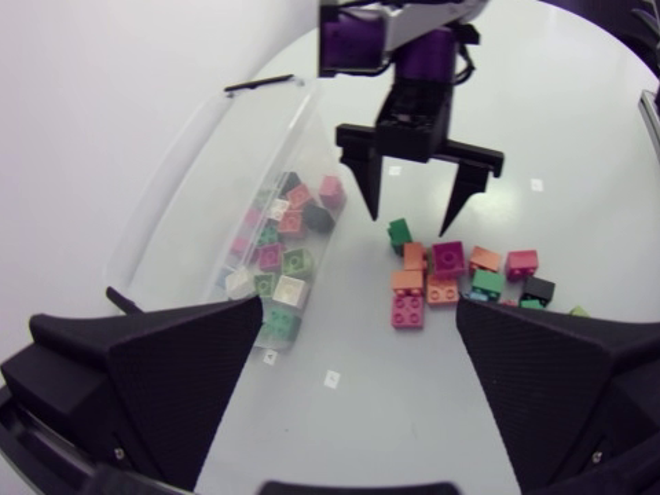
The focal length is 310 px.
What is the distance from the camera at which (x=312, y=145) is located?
0.314 m

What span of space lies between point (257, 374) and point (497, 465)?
0.951 ft

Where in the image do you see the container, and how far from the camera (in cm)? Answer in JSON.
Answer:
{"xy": [173, 206], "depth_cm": 34.9}

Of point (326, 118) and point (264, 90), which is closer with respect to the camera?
point (264, 90)

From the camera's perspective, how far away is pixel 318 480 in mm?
275

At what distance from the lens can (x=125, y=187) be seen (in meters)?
0.517

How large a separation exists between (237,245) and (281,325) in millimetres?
135

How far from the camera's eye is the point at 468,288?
0.312 meters

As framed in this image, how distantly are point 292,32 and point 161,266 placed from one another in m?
0.866

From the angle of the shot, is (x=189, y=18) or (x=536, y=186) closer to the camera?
(x=536, y=186)

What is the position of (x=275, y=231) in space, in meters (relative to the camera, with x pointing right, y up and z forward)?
(-0.050, 0.014, 0.284)

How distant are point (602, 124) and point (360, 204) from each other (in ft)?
1.344

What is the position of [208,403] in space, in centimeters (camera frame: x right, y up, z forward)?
(-3.3, -4.1, 7.1)

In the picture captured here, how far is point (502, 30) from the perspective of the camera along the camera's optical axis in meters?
0.487

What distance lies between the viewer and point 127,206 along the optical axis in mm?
526

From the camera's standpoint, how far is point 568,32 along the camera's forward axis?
42.0cm

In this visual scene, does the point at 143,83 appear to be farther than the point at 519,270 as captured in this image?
Yes

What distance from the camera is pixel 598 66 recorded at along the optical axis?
35.5 cm
